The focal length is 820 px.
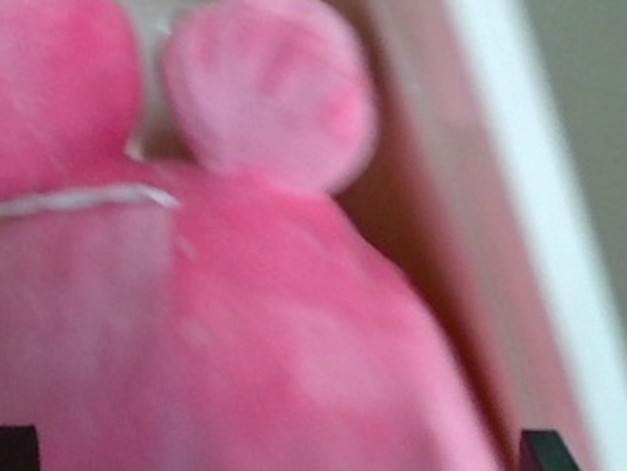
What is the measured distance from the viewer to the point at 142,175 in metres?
0.21

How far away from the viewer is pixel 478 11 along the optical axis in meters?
0.19

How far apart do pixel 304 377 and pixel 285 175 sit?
0.186 ft

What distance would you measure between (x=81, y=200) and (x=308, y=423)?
3.09 inches

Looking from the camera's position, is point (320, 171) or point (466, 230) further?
point (466, 230)

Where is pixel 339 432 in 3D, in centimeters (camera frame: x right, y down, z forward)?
(0.6, 4.4, 19.0)

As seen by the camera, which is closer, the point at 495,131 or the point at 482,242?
the point at 495,131

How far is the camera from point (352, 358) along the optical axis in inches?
7.77

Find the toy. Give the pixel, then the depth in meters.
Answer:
(192, 383), 0.187 meters

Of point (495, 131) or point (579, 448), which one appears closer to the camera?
point (495, 131)

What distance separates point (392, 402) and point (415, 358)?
1.4 centimetres

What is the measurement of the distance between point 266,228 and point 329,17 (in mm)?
59

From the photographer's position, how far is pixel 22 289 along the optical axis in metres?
0.20

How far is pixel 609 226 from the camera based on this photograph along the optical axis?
315 millimetres

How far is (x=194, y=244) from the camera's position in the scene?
7.89 inches

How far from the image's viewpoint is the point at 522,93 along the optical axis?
0.650 feet

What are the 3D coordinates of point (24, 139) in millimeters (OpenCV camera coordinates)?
(-73, -24, 206)

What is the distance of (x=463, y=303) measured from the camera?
0.919 feet
